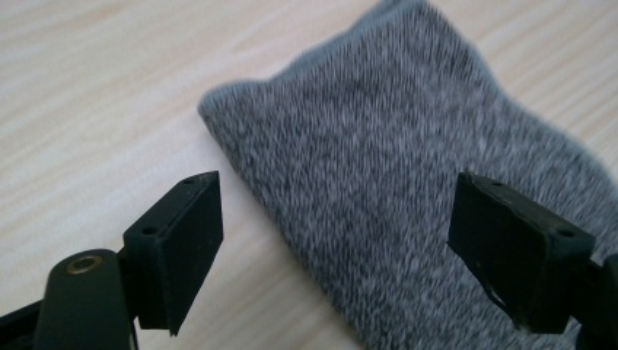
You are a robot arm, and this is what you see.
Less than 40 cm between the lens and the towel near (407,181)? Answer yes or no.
Yes.
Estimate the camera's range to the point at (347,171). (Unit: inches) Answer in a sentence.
Measured from the camera, the point at (347,171) is 6 in away.
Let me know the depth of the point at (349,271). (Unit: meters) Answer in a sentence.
From where the picture was taken, the point at (349,271) is about 0.14 m away.
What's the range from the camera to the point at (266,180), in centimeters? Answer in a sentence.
Seen from the camera, the point at (266,180) lies at a depth of 14 cm.
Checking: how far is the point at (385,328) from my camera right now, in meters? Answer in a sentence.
The camera is separated from the point at (385,328) by 0.13 m.
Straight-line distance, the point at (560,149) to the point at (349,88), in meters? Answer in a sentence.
Measured point to point, the point at (560,149) and the point at (349,88) are 0.11 m apart.
